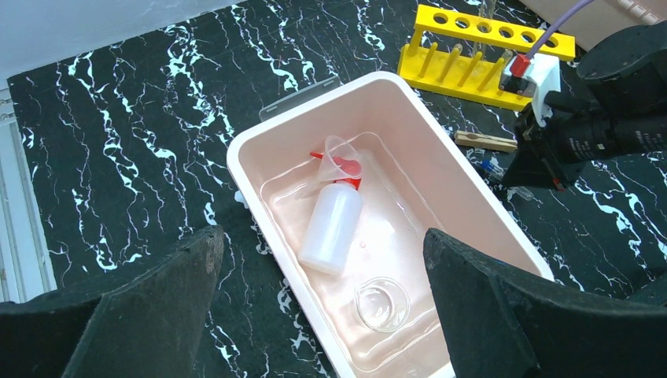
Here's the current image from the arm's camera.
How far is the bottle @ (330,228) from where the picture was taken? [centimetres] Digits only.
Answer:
40.9
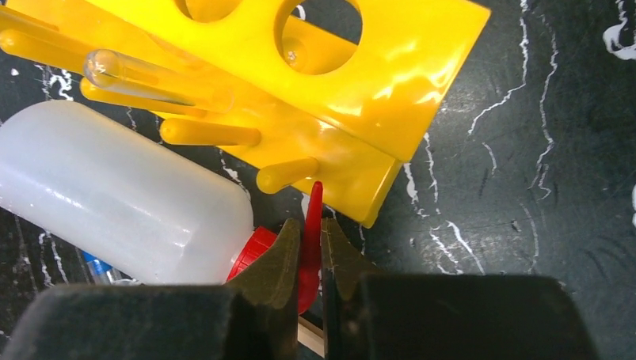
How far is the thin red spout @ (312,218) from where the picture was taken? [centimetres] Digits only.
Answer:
13.0
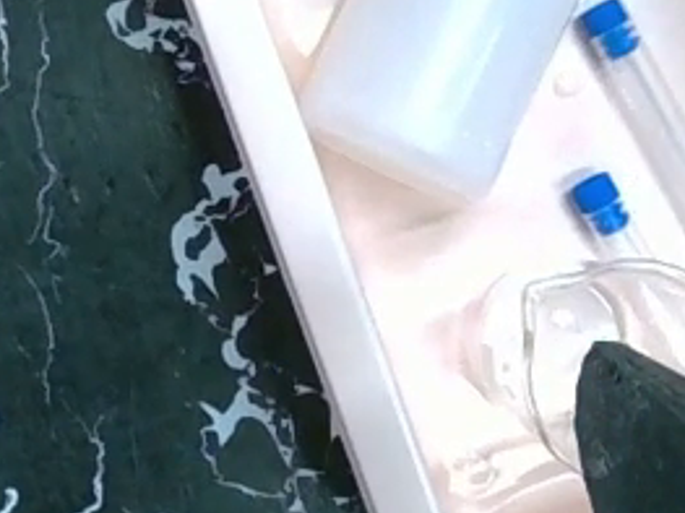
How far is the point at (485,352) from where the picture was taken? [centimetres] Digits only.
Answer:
35.0
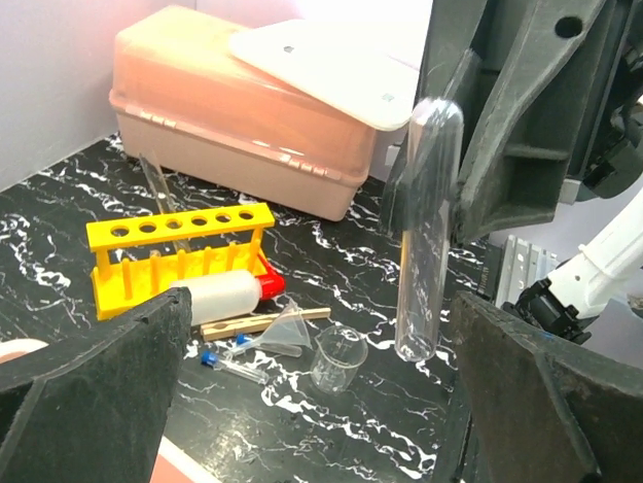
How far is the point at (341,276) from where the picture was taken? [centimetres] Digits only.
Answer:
69.3
